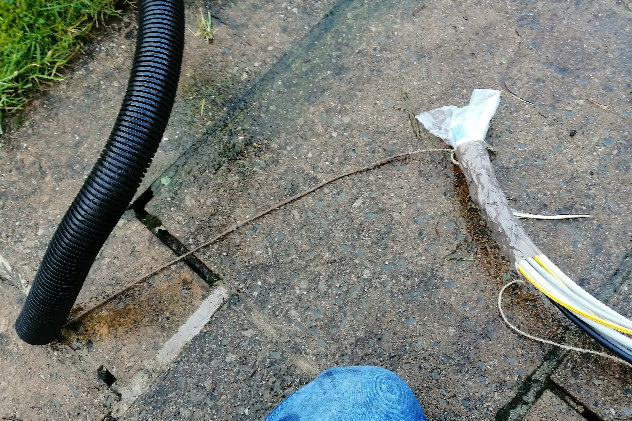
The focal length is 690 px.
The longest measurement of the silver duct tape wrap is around 6.5 in.
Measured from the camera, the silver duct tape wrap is 34.2 in away.
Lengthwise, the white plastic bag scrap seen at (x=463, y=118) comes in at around 4.1 in.
